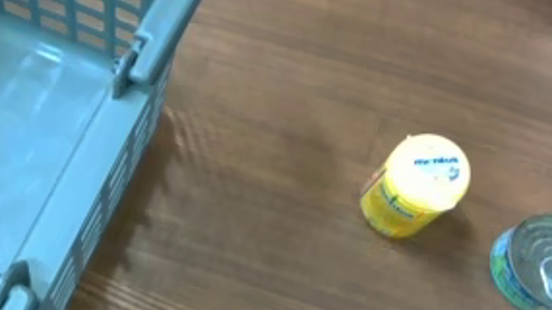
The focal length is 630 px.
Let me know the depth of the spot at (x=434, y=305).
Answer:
524 mm
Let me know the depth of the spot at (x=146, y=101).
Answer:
250 mm
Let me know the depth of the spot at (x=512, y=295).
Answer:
526 mm
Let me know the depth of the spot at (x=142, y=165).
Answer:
525 mm
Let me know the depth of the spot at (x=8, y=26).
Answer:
514 mm
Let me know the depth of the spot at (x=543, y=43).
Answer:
650 mm
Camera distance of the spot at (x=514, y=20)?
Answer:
657 mm
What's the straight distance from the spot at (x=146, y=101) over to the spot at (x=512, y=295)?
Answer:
386 mm
